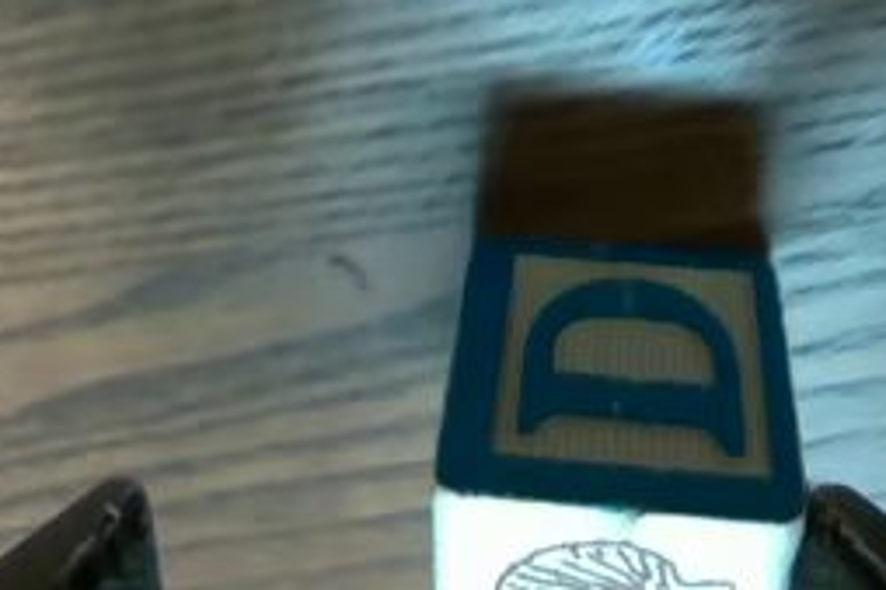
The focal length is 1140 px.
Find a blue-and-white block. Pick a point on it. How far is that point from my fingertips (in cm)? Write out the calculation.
Where the fingertips would meet: at (465, 547), depth ≈ 9.5 cm
Blue-and-white block: at (622, 452), depth ≈ 9.2 cm
Ahead = object depth - fingertip depth = 9.2 - 9.5 = -0.3 cm
Right of the fingertips ≈ 1.3 cm
Down from the fingertips ≈ -0.9 cm
Straight-line distance = √(ahead² + right² + down²) = √((-0.3)² + 1.3² + (-0.9)²) = 1.6 cm
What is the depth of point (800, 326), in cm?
11.6
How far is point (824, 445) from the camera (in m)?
0.128
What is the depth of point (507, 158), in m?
0.106
